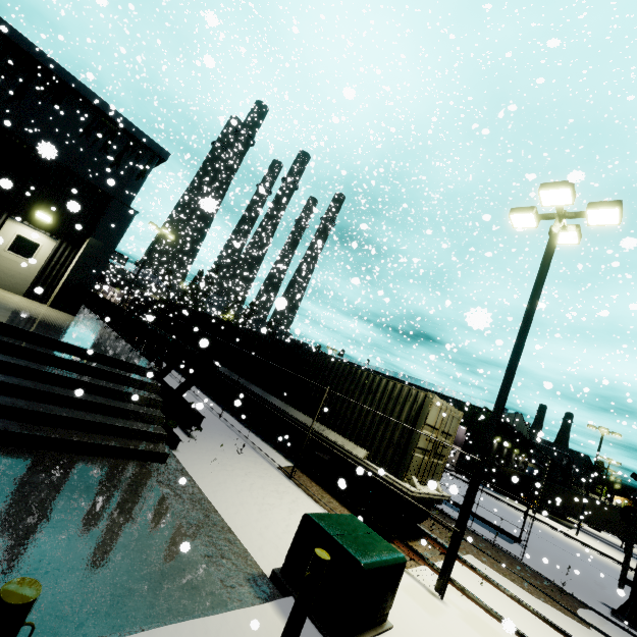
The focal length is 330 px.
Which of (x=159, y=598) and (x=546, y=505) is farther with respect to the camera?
(x=546, y=505)

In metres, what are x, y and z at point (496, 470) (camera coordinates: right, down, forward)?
(23.21, 19.77, 42.39)

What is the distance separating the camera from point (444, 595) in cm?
712

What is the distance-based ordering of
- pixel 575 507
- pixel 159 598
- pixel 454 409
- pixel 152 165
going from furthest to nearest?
1. pixel 575 507
2. pixel 152 165
3. pixel 454 409
4. pixel 159 598

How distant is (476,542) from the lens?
12.1 m

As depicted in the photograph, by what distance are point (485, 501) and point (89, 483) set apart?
29.9 meters

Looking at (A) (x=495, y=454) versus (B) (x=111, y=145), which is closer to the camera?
(B) (x=111, y=145)

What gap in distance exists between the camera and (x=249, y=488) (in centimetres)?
848

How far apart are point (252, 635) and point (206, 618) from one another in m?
0.59

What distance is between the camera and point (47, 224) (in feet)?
40.5

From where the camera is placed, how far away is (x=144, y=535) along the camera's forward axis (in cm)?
492

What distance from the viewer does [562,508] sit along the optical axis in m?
36.3

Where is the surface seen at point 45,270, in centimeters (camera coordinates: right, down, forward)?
(-1045, -182, 1251)

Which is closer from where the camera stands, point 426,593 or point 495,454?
point 426,593

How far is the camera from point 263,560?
228 inches

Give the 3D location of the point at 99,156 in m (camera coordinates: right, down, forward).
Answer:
(-17.46, -12.91, 26.03)

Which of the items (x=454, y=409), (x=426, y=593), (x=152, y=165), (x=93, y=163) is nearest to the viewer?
(x=426, y=593)

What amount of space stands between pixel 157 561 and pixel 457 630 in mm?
5530

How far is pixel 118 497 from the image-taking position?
5544 mm

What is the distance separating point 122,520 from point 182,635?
7.14 ft

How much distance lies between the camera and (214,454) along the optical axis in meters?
9.84

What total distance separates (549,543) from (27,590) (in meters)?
25.7

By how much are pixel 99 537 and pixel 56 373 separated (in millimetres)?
4213
